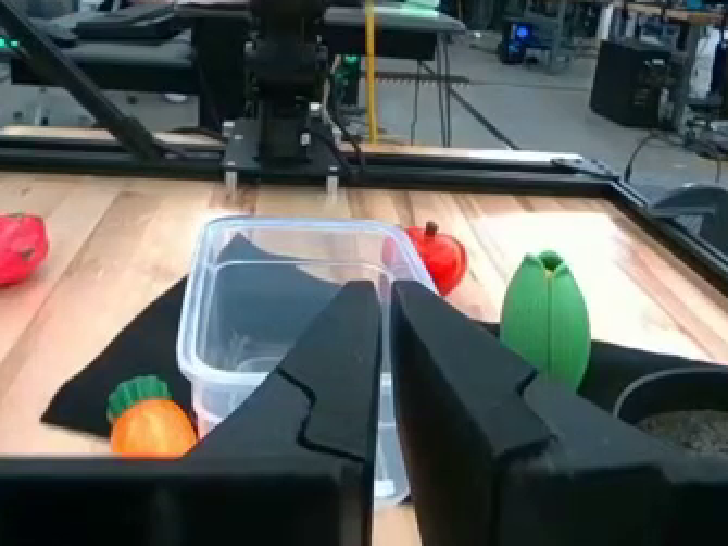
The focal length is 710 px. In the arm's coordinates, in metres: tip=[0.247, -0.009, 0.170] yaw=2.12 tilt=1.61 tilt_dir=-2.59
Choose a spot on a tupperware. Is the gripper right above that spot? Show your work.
Tupperware: pixel (285, 303)
Spot straight below the gripper: below the image
Gap right in the image ≈ -0.023 m
Gap up in the image ≈ 0.299 m
Image right, in the arm's axes = (cos(yaw), sin(yaw)) = (cos(2.12), sin(2.12)) = (-0.522, 0.853)
Image up, in the arm's axes = (-sin(yaw), cos(yaw)) = (-0.853, -0.522)
Move = gap right × image right + gap up × image up = -0.023 × (-0.522, 0.853) + 0.299 × (-0.853, -0.522) = (-0.243, -0.176) m
New position = tip + move = (0.247, -0.009) + (-0.243, -0.176) = (0.004, -0.185) m
Length of the move = √((-0.243)² + (-0.176)²) = 0.300 m
Lined up (within 0.02 m)? 0.300 ≥ 0.02, so no
